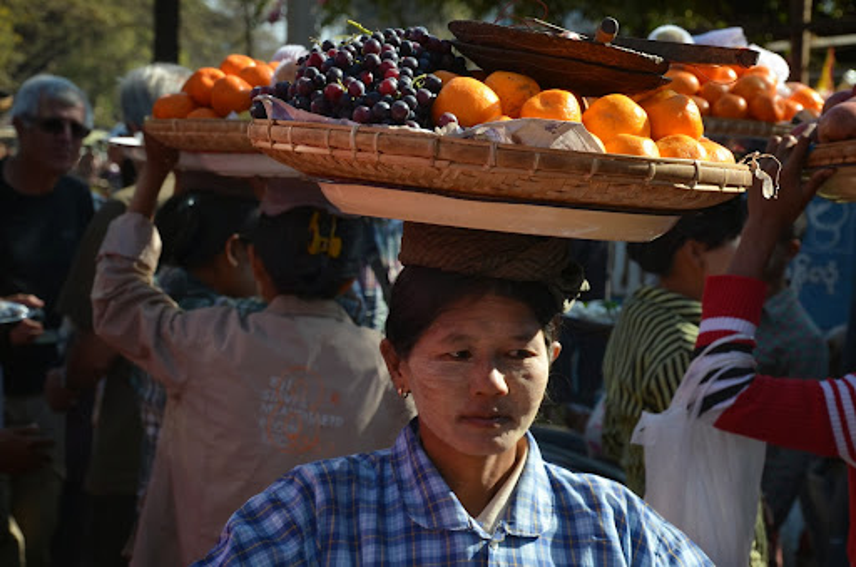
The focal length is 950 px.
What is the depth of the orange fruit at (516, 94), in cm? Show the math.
Endpoints: (489, 74), (524, 104)
True size: about 8.0 cm
Apparent size = sqrt((524 - 489)^2 + (104 - 74)^2) = 46 px
Distance from the camera = focal length * true size / apparent size = 950 * 8.0 / 46 = 165.2 cm
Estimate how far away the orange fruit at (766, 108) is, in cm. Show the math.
Endpoints: (748, 110), (784, 110)
True size: about 10.8 cm
Apparent size = 784 - 748 = 36 px
Distance from the camera = focal length * true size / apparent size = 950 * 10.8 / 36 = 285.0 cm
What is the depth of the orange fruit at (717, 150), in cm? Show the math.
Endpoints: (699, 142), (735, 161)
True size: about 6.8 cm
Apparent size = sqrt((735 - 699)^2 + (161 - 142)^2) = 41 px
Distance from the camera = focal length * true size / apparent size = 950 * 6.8 / 41 = 157.6 cm
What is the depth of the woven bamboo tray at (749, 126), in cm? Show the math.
Endpoints: (703, 124), (792, 129)
True size: about 26.7 cm
Apparent size = sqrt((792 - 703)^2 + (129 - 124)^2) = 89 px
Distance from the camera = focal length * true size / apparent size = 950 * 26.7 / 89 = 285.0 cm
